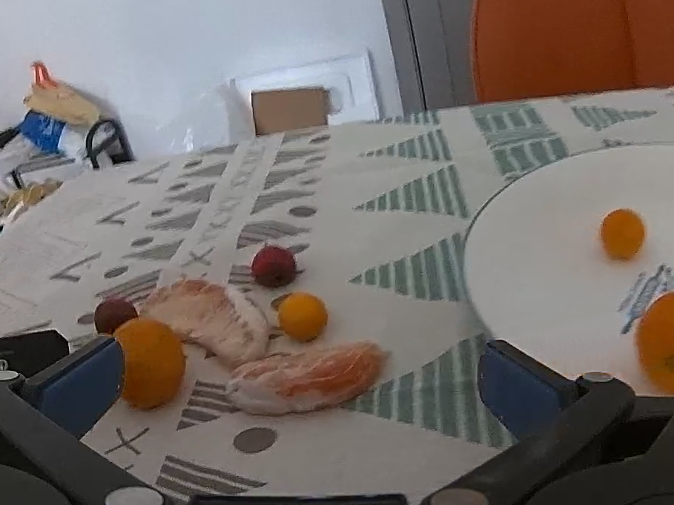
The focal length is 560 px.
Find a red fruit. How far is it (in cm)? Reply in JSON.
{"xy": [272, 268], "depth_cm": 30.2}
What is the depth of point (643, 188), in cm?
25.9
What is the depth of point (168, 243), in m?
0.385
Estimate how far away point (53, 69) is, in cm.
186.4
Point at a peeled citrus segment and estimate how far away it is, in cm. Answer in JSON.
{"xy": [313, 377], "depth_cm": 21.6}
